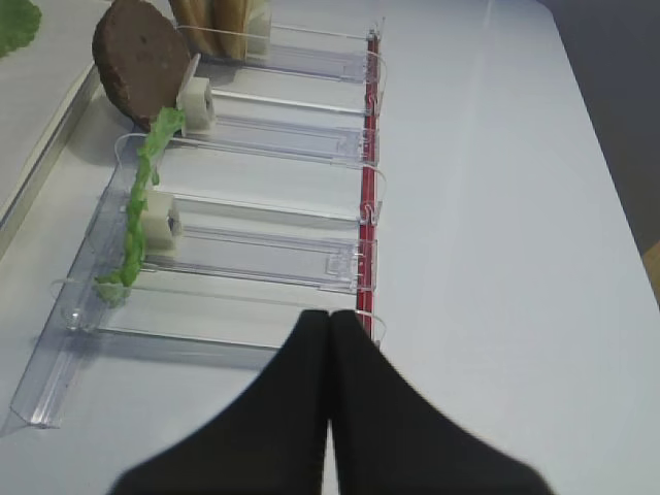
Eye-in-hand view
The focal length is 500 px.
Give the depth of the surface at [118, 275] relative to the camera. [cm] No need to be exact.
approximately 25 centimeters
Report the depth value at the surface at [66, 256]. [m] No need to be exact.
approximately 0.32 meters
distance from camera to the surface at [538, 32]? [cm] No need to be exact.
approximately 54 centimeters
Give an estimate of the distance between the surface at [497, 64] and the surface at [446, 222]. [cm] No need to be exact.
approximately 22 centimeters
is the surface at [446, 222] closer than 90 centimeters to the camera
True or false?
true
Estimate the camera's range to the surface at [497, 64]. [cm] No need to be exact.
approximately 50 centimeters
